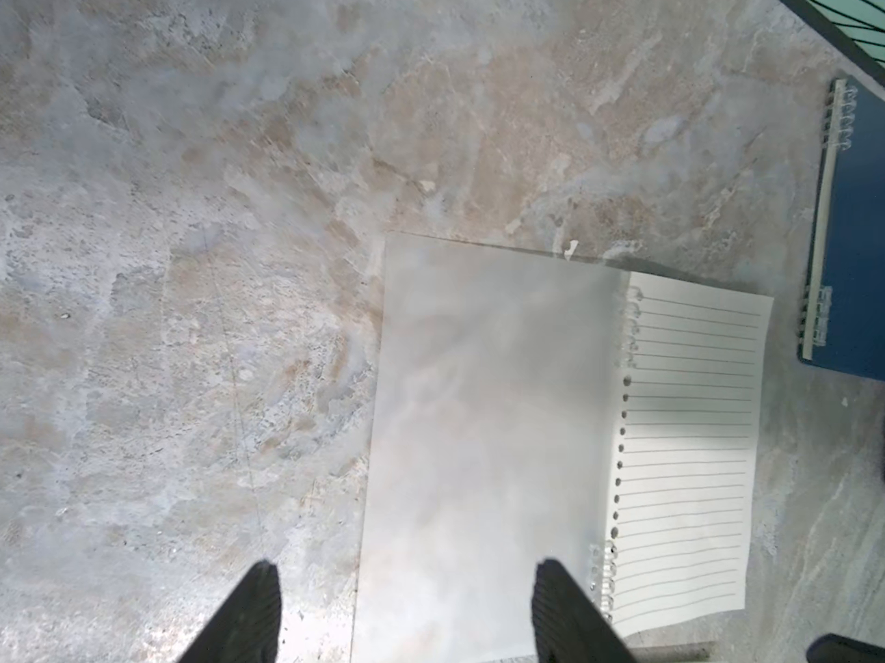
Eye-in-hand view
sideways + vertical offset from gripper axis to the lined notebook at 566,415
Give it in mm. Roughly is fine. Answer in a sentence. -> The alignment correction needed for the lined notebook at 566,415 in the tool frame is 94mm right and 84mm down.
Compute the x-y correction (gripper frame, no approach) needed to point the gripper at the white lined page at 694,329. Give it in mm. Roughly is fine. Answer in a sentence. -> It's 191mm right and 58mm down in the gripper's frame.
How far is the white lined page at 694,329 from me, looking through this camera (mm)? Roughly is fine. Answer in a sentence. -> The white lined page sits about 305mm away.
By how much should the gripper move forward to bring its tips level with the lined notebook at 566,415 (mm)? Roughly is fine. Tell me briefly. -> 153mm forward.
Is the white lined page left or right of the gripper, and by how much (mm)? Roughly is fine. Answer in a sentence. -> That's 191mm right.
